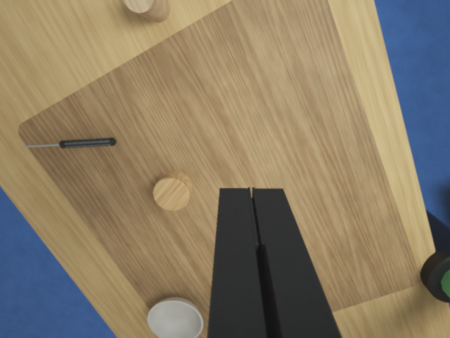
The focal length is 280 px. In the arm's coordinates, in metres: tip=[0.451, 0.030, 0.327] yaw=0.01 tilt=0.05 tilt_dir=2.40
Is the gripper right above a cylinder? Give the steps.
Cylinder: at (172, 191)
Spot straight below the gripper: (244, 115)
Error right in the picture ≈ -0.090 m
Error up in the picture ≈ -0.092 m
Picture right, in the arm's axes = (cos(yaw), sin(yaw)) = (cos(0.01), sin(0.01)) = (1.000, 0.010)
Picture up, in the arm's axes = (-sin(yaw), cos(yaw)) = (-0.010, 1.000)
Move = error right * picture right + error up * picture up = -0.090 * (1.000, 0.010) + (-0.092) * (-0.010, 1.000) = (-0.089, -0.093) m
Goal = tip + move = (0.451, 0.030) + (-0.089, -0.093) = (0.362, -0.063) m
Distance to move = sqrt((-0.089)^2 + (-0.093)^2) = 0.129 m
Lined up (within 0.02 m)? 0.129 >= 0.02, so no
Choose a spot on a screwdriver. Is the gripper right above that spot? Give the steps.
Screwdriver: at (80, 143)
Spot straight below the gripper: (244, 115)
Error right in the picture ≈ -0.209 m
Error up in the picture ≈ -0.035 m
Picture right, in the arm's axes = (cos(yaw), sin(yaw)) = (cos(0.01), sin(0.01)) = (1.000, 0.010)
Picture up, in the arm's axes = (-sin(yaw), cos(yaw)) = (-0.010, 1.000)
Move = error right * picture right + error up * picture up = -0.209 * (1.000, 0.010) + (-0.035) * (-0.010, 1.000) = (-0.209, -0.037) m
Goal = tip + move = (0.451, 0.030) + (-0.209, -0.037) = (0.242, -0.007) m
Distance to move = sqrt((-0.209)^2 + (-0.037)^2) = 0.212 m
Lined up (within 0.02 m)? 0.212 >= 0.02, so no
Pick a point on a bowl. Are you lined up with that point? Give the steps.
Bowl: at (175, 319)
Spot straight below the gripper: (244, 115)
Error right in the picture ≈ -0.108 m
Error up in the picture ≈ -0.337 m
Picture right, in the arm's axes = (cos(yaw), sin(yaw)) = (cos(0.01), sin(0.01)) = (1.000, 0.010)
Picture up, in the arm's axes = (-sin(yaw), cos(yaw)) = (-0.010, 1.000)
Move = error right * picture right + error up * picture up = -0.108 * (1.000, 0.010) + (-0.337) * (-0.010, 1.000) = (-0.105, -0.338) m
Goal = tip + move = (0.451, 0.030) + (-0.105, -0.338) = (0.346, -0.308) m
Distance to move = sqrt((-0.105)^2 + (-0.338)^2) = 0.354 m
Lined up (within 0.02 m)? 0.354 >= 0.02, so no
